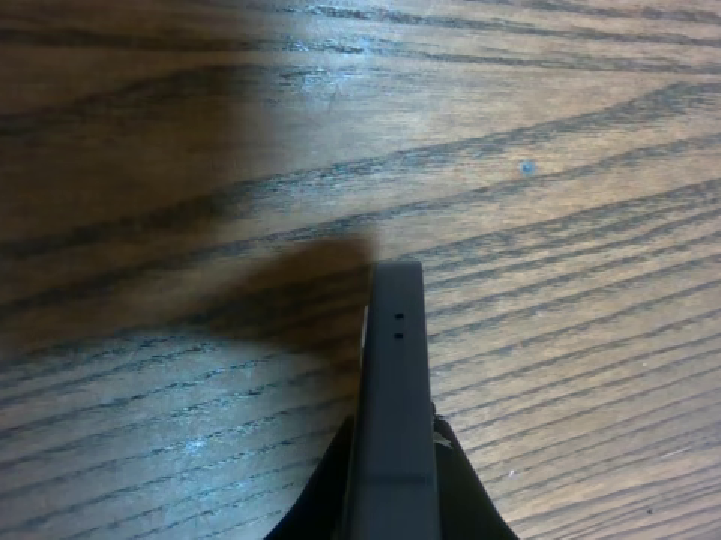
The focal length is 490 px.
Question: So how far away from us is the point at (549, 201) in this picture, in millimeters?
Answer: I'd say 106 mm.

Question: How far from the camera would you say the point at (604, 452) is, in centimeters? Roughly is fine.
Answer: The depth is 15 cm.

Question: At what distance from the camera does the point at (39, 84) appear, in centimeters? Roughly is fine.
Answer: The depth is 7 cm.

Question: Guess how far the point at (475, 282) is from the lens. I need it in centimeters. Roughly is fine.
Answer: Roughly 11 cm.

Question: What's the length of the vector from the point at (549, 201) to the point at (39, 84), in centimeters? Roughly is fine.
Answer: That's roughly 9 cm.

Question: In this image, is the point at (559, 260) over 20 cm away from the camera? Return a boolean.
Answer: False

